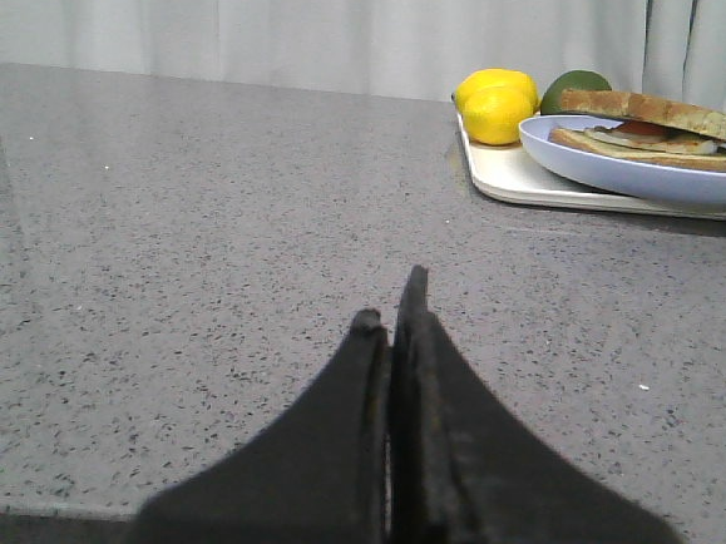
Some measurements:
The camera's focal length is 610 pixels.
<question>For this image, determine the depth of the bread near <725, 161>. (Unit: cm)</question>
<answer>Roughly 48.6 cm from the viewpoint.</answer>
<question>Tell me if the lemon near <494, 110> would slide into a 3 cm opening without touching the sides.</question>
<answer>no</answer>
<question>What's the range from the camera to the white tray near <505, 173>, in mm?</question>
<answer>The white tray near <505, 173> sits about 521 mm away.</answer>
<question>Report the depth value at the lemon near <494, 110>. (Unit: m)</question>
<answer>About 0.567 m from the camera.</answer>
